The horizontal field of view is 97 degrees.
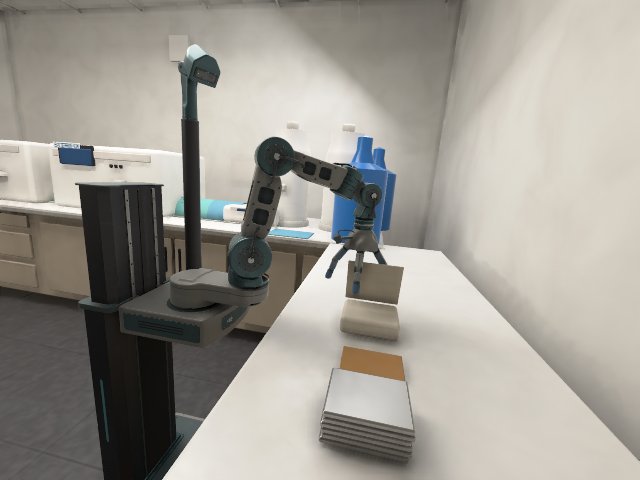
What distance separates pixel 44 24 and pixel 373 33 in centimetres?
391.3

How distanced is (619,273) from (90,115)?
483.5cm

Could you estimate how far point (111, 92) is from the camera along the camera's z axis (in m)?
3.383

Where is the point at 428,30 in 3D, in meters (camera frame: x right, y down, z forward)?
(1.024, -1.977, 2.654)

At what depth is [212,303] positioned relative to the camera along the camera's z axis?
803 mm

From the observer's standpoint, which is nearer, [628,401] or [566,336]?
[628,401]

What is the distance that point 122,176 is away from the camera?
2.216 metres

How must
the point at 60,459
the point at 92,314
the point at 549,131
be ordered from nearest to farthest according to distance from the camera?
the point at 92,314
the point at 549,131
the point at 60,459

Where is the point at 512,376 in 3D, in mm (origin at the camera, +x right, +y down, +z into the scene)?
(440, 312, 643)

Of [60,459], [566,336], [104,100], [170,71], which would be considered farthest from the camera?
[104,100]

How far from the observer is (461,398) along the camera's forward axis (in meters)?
0.564

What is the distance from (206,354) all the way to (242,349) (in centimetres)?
25.2

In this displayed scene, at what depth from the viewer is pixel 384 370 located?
2.019ft

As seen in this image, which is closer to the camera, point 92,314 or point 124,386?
point 92,314

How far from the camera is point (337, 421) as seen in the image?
43.2 cm

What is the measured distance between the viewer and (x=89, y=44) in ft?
10.868

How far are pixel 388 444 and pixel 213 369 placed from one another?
1.771m

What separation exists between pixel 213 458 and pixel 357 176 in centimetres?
66.5

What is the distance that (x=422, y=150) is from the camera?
113.07 inches

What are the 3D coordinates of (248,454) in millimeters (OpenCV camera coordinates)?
(-107, 320, 420)

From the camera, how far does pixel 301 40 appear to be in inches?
113.26

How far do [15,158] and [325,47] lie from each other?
2.952 metres
